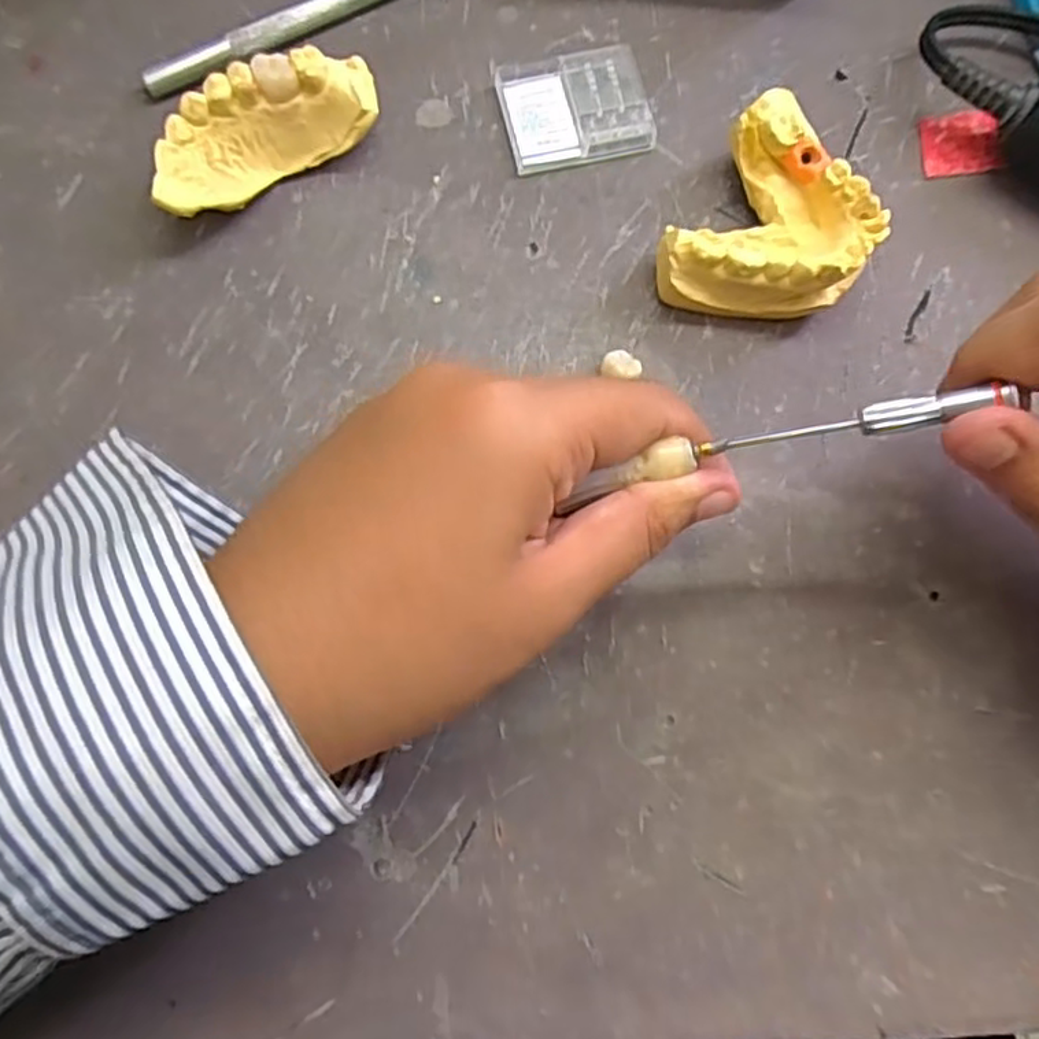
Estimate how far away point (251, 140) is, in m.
0.225
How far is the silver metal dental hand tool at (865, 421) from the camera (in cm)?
17.5
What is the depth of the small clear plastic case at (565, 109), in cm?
25.5
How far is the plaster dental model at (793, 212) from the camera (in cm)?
23.8
